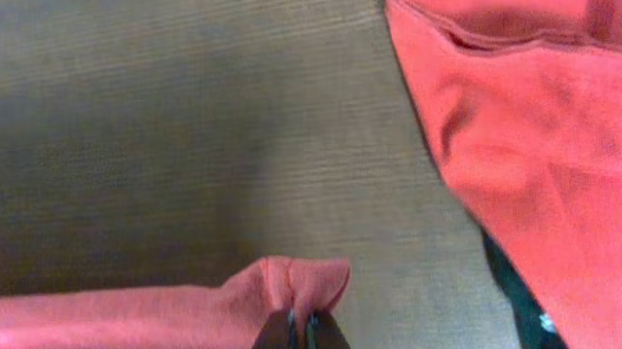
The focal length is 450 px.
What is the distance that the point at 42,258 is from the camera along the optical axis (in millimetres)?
206

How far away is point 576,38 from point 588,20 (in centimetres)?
1.4

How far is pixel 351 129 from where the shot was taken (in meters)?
0.188

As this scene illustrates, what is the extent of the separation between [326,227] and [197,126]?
0.073 metres

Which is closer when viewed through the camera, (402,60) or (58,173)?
(402,60)

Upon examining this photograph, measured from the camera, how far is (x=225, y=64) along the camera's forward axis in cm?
19.9

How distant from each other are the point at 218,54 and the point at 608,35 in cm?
15.4

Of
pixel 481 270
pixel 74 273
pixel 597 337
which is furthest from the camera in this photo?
pixel 74 273

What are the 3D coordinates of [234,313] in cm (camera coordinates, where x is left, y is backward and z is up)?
(2.7, -16.0, -5.0)

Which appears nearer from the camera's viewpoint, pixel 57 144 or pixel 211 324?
pixel 211 324

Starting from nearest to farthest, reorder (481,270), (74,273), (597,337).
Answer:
(597,337)
(481,270)
(74,273)

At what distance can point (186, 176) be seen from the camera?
0.649ft

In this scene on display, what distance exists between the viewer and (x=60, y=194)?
0.207 meters

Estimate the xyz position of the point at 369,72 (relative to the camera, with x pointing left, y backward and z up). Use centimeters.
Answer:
(-2.4, -18.9, 4.3)

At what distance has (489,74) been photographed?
167 mm

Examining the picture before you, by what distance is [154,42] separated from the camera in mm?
205

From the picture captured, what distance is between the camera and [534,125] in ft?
0.521

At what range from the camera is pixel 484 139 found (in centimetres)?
16.6

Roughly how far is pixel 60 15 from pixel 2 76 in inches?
1.67

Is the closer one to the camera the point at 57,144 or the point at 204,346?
the point at 204,346

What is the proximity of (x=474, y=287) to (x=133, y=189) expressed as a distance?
15.1 centimetres

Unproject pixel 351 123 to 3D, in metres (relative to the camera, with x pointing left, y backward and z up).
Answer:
(-0.017, -0.188, 0.021)
